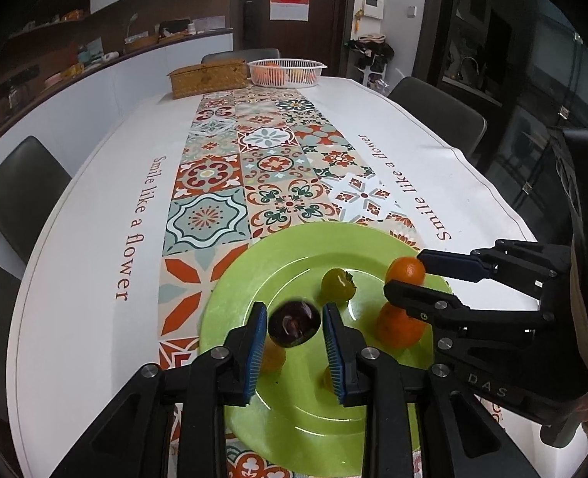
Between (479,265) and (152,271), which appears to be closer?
(479,265)

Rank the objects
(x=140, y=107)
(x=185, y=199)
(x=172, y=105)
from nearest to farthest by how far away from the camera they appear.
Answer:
(x=185, y=199)
(x=172, y=105)
(x=140, y=107)

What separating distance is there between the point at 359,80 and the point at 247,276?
205.9cm

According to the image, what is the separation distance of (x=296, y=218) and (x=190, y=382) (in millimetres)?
213

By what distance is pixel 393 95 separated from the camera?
24.64 inches

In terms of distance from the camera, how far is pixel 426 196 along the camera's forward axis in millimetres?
308

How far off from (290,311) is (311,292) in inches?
3.45

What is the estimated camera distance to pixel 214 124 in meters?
0.439

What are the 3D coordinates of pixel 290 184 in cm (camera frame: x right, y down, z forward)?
(-0.5, -7.0, 30.1)

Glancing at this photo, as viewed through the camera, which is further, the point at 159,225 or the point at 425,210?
the point at 425,210

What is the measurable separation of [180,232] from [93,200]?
0.714 feet

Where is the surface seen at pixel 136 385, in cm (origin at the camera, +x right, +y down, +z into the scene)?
(-5.2, 4.7, 5.4)

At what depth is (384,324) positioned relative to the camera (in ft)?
0.528

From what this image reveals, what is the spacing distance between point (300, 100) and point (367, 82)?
150.6cm

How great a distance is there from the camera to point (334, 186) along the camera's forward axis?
11.95 inches

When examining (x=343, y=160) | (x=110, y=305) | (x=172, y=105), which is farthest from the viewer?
(x=172, y=105)

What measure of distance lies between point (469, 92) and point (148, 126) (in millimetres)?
2358

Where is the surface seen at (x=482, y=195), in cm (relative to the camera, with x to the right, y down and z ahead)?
(35.4, -8.7, 33.6)

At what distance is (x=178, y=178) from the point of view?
0.310m

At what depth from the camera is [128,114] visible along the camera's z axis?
1.881ft

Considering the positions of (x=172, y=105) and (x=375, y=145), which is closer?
(x=375, y=145)

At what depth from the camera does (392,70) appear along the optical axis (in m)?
1.444

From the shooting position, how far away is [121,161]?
14.08 inches
